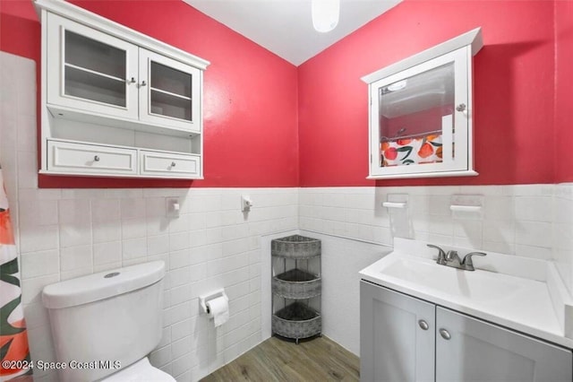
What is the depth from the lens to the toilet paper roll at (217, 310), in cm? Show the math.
Edge pixels: (213, 298), (222, 324)
Real size parallel to the image plane ≈ 19.0 cm
Size in the image = √((222 − 213)² + (324 − 298)²) = 28 px
Focal length ≈ 220 px
Distance = focal length × real size ÷ size in the image = 220 × 19.0 ÷ 28 = 149.3 cm
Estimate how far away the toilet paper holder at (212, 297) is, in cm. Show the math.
Edge pixels: (200, 307), (227, 295)
Real size parallel to the image plane ≈ 20.6 cm
Size in the image = √((227 − 200)² + (307 − 295)²) = 30 px
Distance = focal length × real size ÷ size in the image = 220 × 20.6 ÷ 30 = 151.1 cm
